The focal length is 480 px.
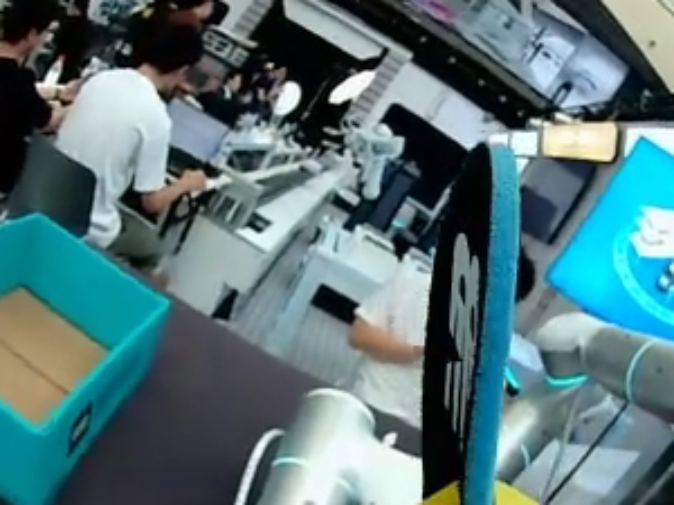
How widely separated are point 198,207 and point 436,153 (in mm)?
5518

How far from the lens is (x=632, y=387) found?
1.594ft

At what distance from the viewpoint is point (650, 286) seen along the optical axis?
134.9cm

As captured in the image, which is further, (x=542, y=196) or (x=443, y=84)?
(x=443, y=84)

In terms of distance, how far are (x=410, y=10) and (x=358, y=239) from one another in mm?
5551

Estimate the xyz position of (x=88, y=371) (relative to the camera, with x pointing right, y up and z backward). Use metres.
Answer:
(-0.401, -0.165, -0.657)

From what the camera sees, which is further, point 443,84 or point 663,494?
point 443,84

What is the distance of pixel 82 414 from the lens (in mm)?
467

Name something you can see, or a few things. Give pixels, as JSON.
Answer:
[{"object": "insole", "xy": [468, 317]}]

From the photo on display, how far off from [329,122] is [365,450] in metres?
6.95

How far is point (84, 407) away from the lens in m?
0.47

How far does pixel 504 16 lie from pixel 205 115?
18.856 ft

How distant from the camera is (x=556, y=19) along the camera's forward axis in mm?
5953

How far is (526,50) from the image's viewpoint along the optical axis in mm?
6185

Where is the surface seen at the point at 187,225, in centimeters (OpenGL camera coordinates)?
(-81.1, 15.4, -247.0)

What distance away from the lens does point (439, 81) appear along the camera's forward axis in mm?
7152

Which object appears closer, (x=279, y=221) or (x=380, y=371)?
(x=380, y=371)

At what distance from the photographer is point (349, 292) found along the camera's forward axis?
1.99 meters
